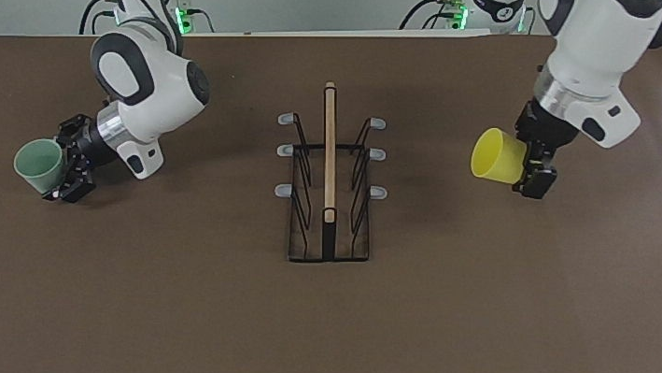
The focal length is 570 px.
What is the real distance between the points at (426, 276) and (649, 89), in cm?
64.6
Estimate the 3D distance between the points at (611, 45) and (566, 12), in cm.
7.9
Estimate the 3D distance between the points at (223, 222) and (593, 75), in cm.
61.7
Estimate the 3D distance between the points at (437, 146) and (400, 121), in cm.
8.9
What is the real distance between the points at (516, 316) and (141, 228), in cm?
62.8
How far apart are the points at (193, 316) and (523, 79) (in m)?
0.79
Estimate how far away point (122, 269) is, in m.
0.93
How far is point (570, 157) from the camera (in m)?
1.07
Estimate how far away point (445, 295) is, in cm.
91.4
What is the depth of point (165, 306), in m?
0.89
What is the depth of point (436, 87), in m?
1.17
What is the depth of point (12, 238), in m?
0.95
